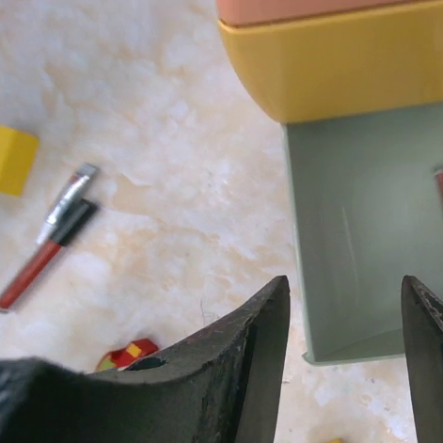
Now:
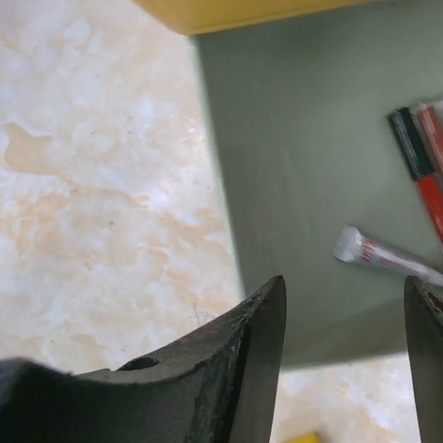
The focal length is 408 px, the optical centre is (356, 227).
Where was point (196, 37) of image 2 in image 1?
[286, 124]
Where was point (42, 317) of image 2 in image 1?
[123, 328]
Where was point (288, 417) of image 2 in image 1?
[318, 424]
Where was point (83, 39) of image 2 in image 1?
[181, 116]
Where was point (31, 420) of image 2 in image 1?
on the gripper
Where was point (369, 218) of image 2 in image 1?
[393, 259]
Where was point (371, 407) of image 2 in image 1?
[388, 419]
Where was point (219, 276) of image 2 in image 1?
hidden
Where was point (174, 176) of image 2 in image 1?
[241, 220]
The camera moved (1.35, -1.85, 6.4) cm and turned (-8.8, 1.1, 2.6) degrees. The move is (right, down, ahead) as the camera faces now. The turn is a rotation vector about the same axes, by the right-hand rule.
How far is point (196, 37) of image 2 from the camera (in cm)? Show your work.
In image 1: (286, 124)
Lens distortion: small
Without the rotation = (286, 124) rotated by (8.8, -1.1, -2.6) degrees = (268, 57)
Disparity in x = 268 - 196 = 72 px
Pixels from centre = 268 - 356 = -88 px
Depth = (focal length × move right - pixels from centre × move ahead) / disparity = (408 × 1.35 - (-88) × 6.4) / 72 = (550.8 - (-563.2)) / 72 = 1114 / 72 = 15.5 cm
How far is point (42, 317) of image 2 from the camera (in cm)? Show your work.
In image 1: (123, 328)
Lens distortion: too large to triangulate
Depth ≈ 24.9 cm
